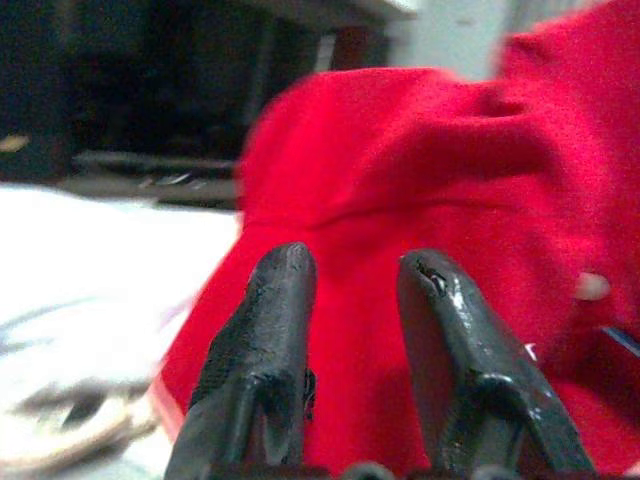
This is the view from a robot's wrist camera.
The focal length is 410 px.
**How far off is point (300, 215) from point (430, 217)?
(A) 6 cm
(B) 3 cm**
(A)

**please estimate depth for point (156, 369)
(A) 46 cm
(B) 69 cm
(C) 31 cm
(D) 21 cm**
(D)

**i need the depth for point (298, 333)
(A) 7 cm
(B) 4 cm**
(A)

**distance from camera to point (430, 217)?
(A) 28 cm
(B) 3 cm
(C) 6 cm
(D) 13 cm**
(D)

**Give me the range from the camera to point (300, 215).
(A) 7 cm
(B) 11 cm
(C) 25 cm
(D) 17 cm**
(D)

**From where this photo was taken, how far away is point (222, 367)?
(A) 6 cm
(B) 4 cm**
(A)

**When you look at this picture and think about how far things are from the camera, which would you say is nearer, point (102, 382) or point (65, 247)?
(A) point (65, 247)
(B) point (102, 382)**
(B)

